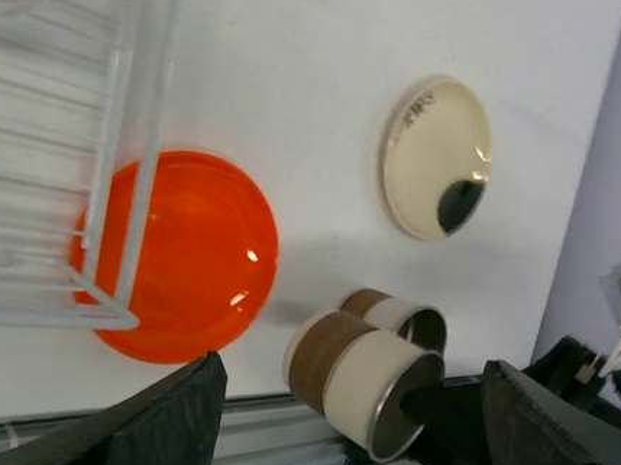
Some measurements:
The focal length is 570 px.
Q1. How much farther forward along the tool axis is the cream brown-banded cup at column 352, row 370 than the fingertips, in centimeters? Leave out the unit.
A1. 12.9

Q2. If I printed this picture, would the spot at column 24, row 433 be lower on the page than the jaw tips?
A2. yes

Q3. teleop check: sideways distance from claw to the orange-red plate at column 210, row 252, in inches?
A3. 4.6 to the left

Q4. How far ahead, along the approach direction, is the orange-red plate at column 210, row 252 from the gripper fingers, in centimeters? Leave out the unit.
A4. 21.1

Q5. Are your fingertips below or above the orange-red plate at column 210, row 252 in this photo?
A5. below

